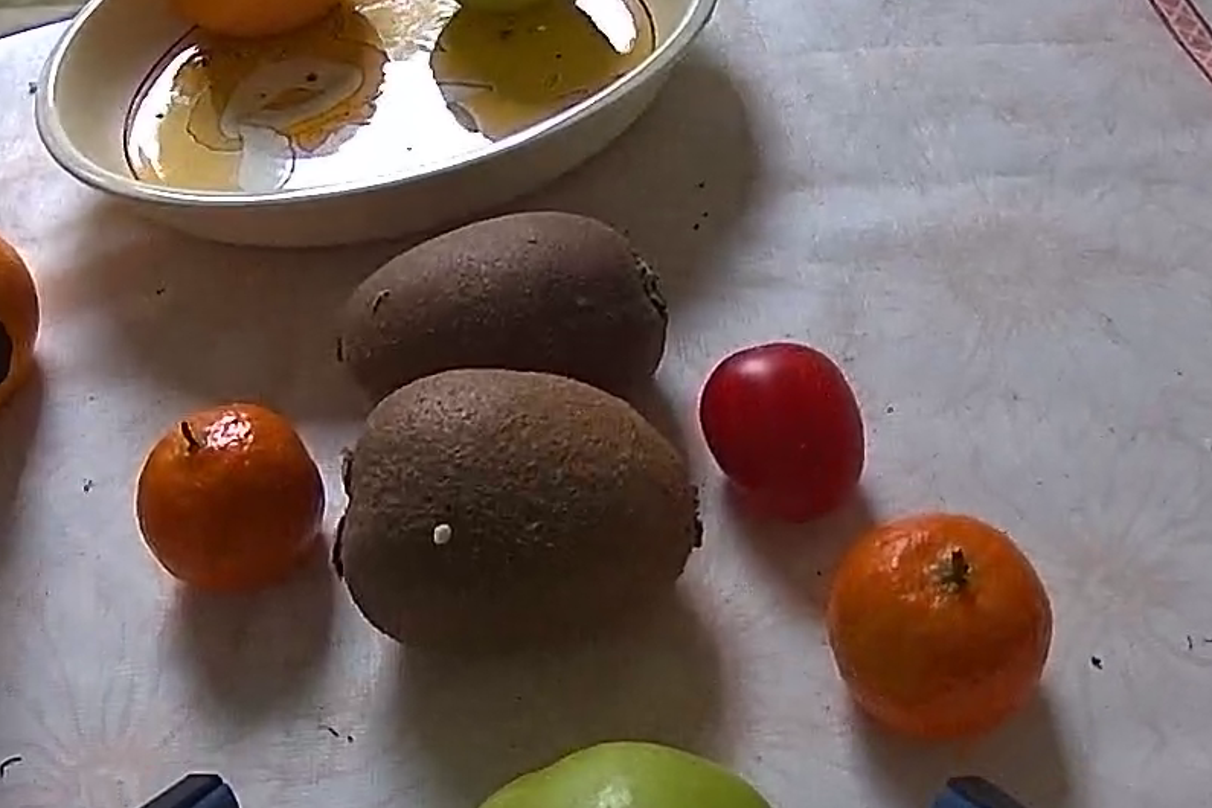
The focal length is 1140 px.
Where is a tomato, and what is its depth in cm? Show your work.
Position in the image: (782, 430)
Edges: (755, 346), (813, 520)
Size in the image = sqrt((813 - 755)**2 + (520 - 346)**2) = 183 px
Real size ~ 3.5 cm
Depth = focal length * real size / size in the image = 1140 * 3.5 / 183 = 21.8 cm
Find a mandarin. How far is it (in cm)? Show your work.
Position in the image: (229, 494)
Edges: (205, 411), (253, 592)
Size in the image = sqrt((253 - 205)**2 + (592 - 411)**2) = 187 px
Real size ~ 3.6 cm
Depth = focal length * real size / size in the image = 1140 * 3.6 / 187 = 21.9 cm
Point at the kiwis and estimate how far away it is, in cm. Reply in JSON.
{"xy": [519, 506], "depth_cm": 18.5}
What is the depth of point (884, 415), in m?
0.237
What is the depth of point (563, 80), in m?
0.307
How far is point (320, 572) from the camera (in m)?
0.226
